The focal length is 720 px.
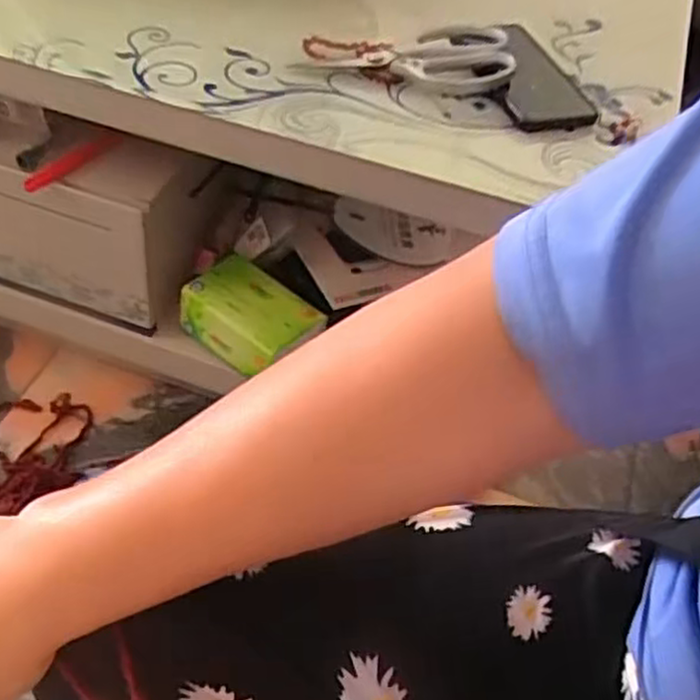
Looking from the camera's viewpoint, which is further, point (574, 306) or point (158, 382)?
point (158, 382)

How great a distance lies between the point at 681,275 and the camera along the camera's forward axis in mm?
245

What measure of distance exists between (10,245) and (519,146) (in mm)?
597

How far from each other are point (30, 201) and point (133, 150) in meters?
0.134

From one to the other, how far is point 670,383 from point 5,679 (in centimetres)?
27.7

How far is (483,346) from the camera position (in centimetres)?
27.5

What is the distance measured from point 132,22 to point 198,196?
24.7 centimetres

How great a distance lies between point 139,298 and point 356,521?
2.142ft

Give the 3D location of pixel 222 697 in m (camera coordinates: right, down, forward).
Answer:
(-0.056, 0.151, 0.287)

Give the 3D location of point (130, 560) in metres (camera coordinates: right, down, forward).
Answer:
(-0.084, 0.080, 0.256)

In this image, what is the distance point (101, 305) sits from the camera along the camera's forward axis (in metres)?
0.900

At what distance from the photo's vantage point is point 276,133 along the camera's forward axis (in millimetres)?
663

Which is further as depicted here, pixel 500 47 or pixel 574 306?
pixel 500 47

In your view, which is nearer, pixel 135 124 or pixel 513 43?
pixel 135 124

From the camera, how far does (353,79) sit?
74.4 centimetres

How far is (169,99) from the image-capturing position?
2.253 feet

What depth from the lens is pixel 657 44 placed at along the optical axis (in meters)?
1.532

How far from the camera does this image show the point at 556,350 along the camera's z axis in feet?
0.854

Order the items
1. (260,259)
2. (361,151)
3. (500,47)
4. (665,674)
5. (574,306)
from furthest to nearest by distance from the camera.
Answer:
(260,259) > (500,47) > (361,151) > (665,674) > (574,306)

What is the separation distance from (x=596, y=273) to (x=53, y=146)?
0.764 metres

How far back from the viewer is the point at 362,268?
92.5 centimetres

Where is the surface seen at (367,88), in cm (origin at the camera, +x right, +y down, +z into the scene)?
(0.9, -23.7, 74.2)

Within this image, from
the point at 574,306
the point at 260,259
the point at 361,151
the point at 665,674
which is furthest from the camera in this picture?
the point at 260,259
